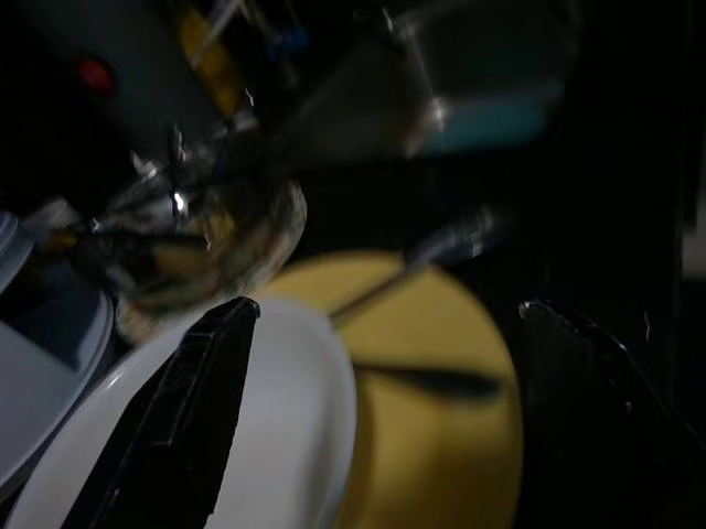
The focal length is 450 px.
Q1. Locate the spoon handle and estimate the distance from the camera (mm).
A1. (441, 248), 244 millimetres

